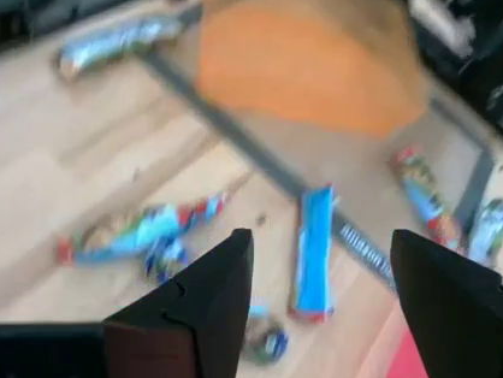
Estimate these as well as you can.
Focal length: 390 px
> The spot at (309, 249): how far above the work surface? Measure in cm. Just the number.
2.0
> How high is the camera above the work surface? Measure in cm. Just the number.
32.5
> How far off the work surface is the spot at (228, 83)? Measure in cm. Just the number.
3.5
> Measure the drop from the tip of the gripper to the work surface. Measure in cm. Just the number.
23.1
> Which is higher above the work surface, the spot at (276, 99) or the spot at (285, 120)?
spot at (276, 99)
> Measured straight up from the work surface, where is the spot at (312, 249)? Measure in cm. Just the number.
2.2
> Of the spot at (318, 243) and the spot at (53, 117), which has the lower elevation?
spot at (53, 117)
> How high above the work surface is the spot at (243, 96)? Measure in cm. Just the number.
2.4
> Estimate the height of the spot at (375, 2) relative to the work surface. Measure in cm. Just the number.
6.2
